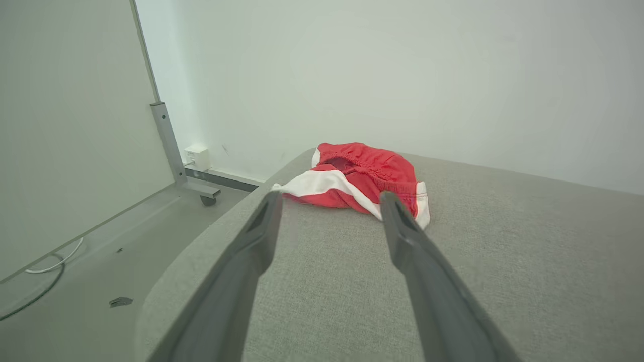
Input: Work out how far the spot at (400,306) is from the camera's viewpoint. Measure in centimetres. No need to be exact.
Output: 23 centimetres
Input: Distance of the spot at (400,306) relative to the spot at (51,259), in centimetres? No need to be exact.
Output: 105 centimetres
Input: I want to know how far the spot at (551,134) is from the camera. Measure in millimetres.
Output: 571 millimetres
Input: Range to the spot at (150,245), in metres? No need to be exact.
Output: 0.80 metres
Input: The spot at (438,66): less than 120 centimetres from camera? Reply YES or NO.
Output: YES
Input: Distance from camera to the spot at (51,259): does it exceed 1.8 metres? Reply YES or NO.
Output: NO
